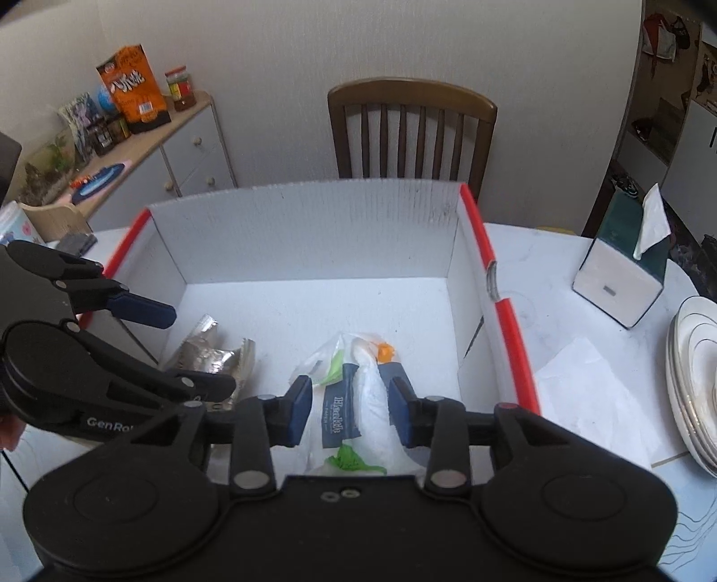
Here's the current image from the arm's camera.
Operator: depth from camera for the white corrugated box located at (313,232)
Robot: 27.9 cm
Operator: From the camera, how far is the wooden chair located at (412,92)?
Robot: 74.1 cm
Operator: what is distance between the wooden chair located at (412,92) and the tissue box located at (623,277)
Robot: 73.9 cm
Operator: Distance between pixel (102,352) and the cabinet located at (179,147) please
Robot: 79.1 cm
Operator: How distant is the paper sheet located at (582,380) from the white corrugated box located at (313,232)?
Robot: 26.9 cm
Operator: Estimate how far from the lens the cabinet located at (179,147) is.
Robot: 69.5 cm
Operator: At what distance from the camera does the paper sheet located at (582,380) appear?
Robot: 23.5 cm
